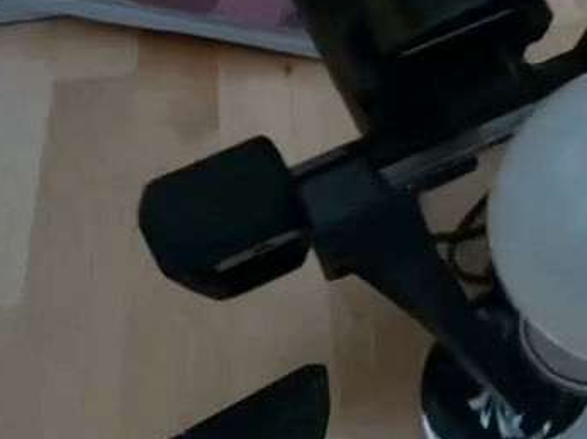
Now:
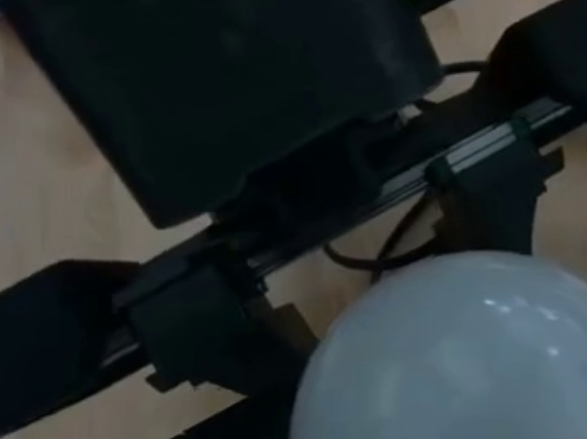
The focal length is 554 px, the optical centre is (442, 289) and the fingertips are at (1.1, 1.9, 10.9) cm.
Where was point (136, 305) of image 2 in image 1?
[306, 181]
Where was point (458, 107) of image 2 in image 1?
[565, 61]
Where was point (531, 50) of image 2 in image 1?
out of view
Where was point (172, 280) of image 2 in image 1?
[333, 162]
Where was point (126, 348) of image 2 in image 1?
[287, 233]
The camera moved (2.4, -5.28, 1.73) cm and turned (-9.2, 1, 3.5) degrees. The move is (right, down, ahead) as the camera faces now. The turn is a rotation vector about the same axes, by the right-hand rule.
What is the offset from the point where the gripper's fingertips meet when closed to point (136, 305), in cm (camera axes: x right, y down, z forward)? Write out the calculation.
Same point in image 1: (306, 181)
Lens distortion: small
With the camera's turn undone = (306, 181) rotated by (9.2, -1, -3.5) degrees = (280, 94)
Disparity in y = 94 − 305 = -211 px
Pixels from centre = 94 − 289 = -195 px
Depth = (focal length × move down − pixels from centre × move ahead) / disparity = (554 × (-5.28) − (-195) × 1.73) / (-211) = (-2925.12 − (-337.35)) / (-211) = -2587.77 / (-211) = 12.3 cm
Right of the camera = (x − centre x) × depth / focal length = (136 − 442) × 12.3 / 554 = -6.8 cm
Down from the camera = (y − centre y) × depth / focal length = (305 − 289) × 12.3 / 554 = 0.4 cm
From the fingertips = (right, down, depth) − fingertips = (-6.8, 0.4, 12.3) − (1.1, 1.9, 10.9) = (-7.9, -1.5, 1.4) cm
Between the fingers? no
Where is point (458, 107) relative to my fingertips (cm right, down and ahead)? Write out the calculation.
Same point in image 1: (565, 61)
Lens distortion: small
With the camera's turn undone = (565, 61) rotated by (9.2, -1, -3.5) degrees = (547, -58)
Disparity in y = -58 − 107 = -165 px
Pixels from centre = -58 − 289 = -347 px
Depth = (focal length × move down − pixels from centre × move ahead) / disparity = (554 × (-5.28) − (-347) × 1.73) / (-165) = (-2925.12 − (-600.31)) / (-165) = -2324.81 / (-165) = 14.1 cm
Right of the camera = (x − centre x) × depth / focal length = (458 − 442) × 14.1 / 554 = 0.4 cm
Down from the camera = (y − centre y) × depth / focal length = (107 − 289) × 14.1 / 554 = -4.6 cm
From the fingertips = (right, down, depth) − fingertips = (0.4, -4.6, 14.1) − (1.1, 1.9, 10.9) = (-0.7, -6.5, 3.2) cm
Between the fingers? no
